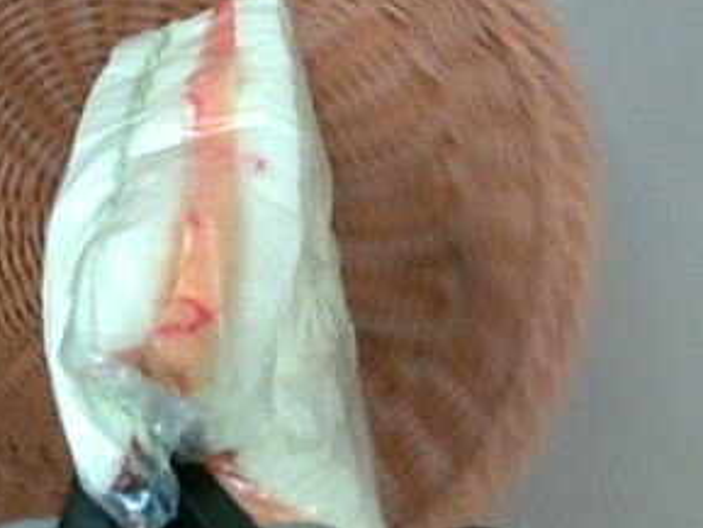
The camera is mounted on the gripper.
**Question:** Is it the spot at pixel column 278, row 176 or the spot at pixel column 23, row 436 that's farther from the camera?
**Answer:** The spot at pixel column 23, row 436

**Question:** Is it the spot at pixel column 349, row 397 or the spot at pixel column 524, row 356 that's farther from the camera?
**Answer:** The spot at pixel column 524, row 356

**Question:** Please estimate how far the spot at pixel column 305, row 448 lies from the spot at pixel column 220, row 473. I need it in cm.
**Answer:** 1.5 centimetres

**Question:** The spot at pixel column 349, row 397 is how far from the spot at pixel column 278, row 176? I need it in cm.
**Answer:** 4.0 centimetres

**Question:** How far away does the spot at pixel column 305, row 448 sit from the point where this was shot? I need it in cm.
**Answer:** 15.7 centimetres

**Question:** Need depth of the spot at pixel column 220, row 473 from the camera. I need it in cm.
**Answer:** 14.9 centimetres

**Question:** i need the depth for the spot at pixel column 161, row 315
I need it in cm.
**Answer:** 14.5 centimetres

